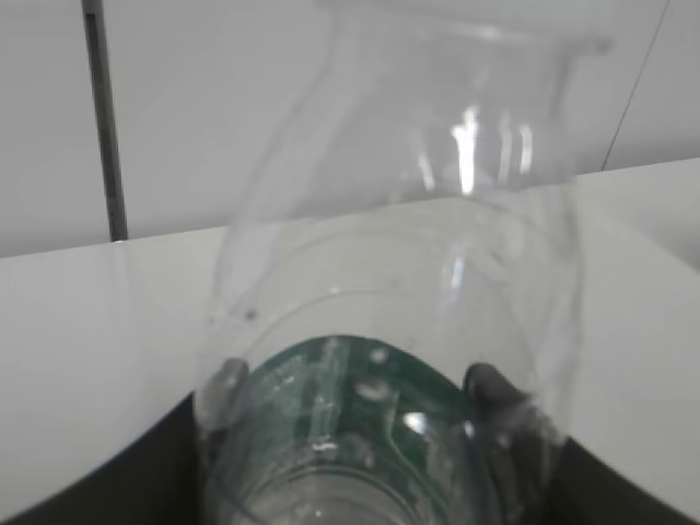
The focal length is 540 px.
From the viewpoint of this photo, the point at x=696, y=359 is 10.2 inches away.
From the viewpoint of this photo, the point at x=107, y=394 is 7.7 inches away.
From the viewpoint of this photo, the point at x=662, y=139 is 20.0 inches away.
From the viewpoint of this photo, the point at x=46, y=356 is 8.2 inches away.
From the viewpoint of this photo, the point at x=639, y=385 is 9.4 inches away.
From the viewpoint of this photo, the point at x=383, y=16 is 11.7 inches away.
